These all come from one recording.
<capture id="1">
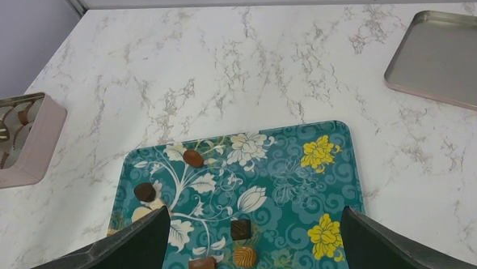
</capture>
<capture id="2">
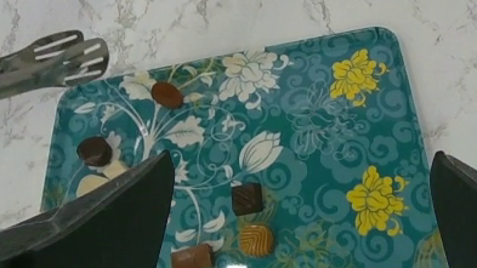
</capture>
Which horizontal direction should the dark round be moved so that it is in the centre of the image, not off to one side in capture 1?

Right

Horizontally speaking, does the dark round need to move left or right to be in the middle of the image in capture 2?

Right

